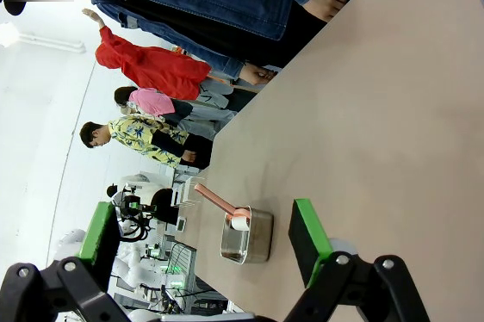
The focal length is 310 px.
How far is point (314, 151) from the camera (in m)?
0.544
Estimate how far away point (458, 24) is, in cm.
26.3
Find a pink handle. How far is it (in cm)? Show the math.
Pixel: (200, 187)
Edge pixels: (195, 185), (233, 212)
Span in pixels = √((233 - 195)² + (212 - 185)²) = 47 px
Physical span ≈ 10.8 cm
Distance from the camera = focal length × physical span / span in pixels = 310 × 10.8 / 47 = 71.2 cm
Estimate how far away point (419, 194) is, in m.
0.289
